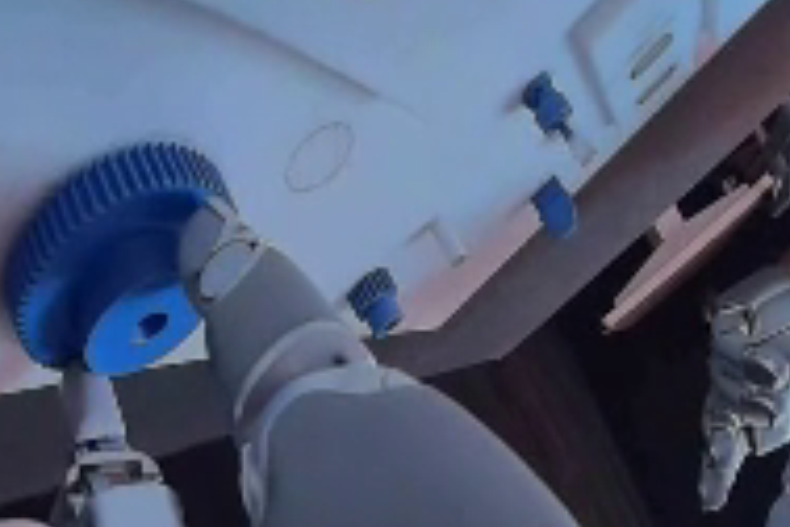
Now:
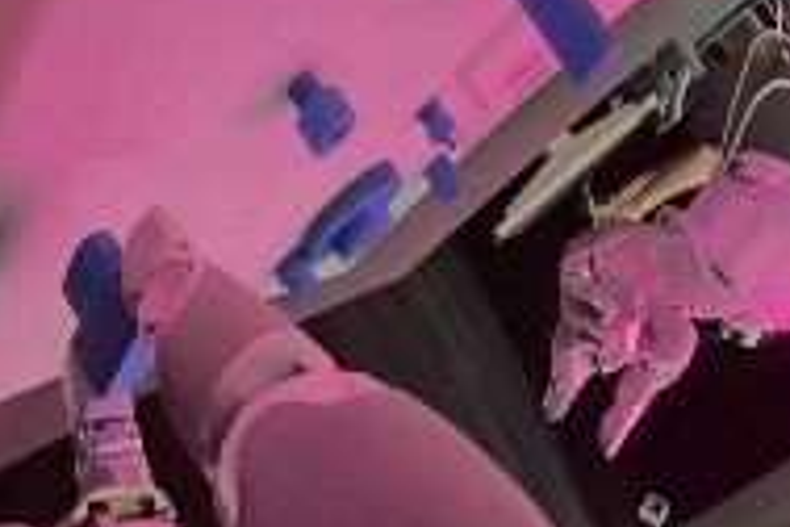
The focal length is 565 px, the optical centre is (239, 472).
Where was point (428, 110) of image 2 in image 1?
[535, 90]
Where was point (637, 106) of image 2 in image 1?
[750, 188]
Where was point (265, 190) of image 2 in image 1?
[323, 165]
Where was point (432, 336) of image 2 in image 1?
[536, 433]
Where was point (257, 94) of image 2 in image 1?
out of view
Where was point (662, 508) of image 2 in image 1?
out of view
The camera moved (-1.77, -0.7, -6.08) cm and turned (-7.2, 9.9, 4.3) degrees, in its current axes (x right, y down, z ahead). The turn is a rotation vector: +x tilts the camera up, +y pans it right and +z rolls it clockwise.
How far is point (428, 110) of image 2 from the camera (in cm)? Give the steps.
In image 1: (535, 90)
Lens distortion: too large to triangulate
Estimated depth ≈ 23.1 cm
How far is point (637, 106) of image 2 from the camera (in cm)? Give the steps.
In image 1: (750, 188)
Lens distortion: too large to triangulate
Estimated depth ≈ 122.1 cm
